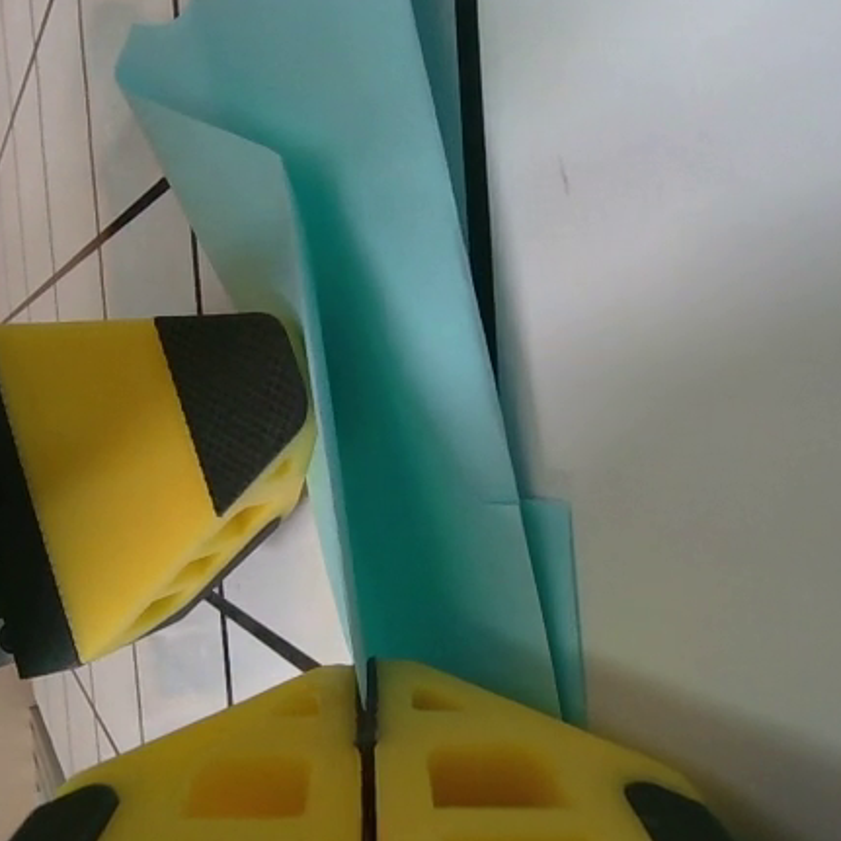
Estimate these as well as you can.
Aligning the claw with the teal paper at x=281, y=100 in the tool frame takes 1.3cm left and 6.4cm up.
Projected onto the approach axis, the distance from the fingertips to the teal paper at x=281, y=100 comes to 5.6cm.
